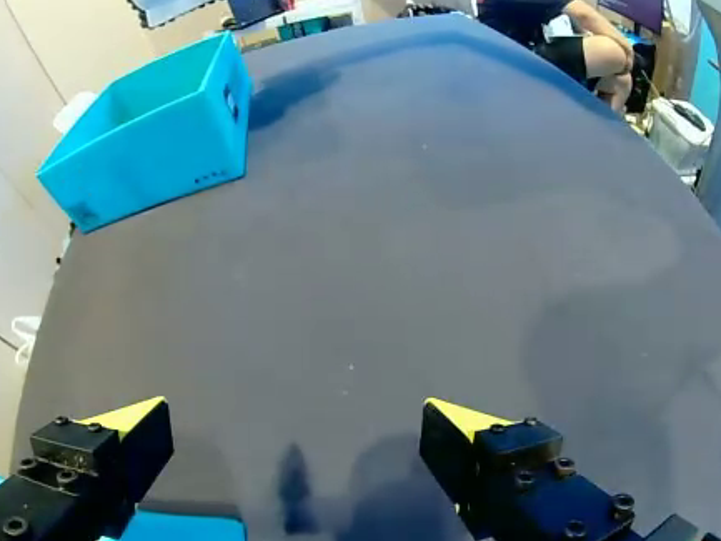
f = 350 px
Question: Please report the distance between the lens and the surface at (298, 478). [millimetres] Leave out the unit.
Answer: 225

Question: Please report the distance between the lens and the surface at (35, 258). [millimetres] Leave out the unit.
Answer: 1270

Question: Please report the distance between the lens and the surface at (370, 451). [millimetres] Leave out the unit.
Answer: 234

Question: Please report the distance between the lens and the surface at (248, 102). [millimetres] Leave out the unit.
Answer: 587

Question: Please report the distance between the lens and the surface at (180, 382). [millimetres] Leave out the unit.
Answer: 281

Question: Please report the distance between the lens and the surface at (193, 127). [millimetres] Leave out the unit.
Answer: 371

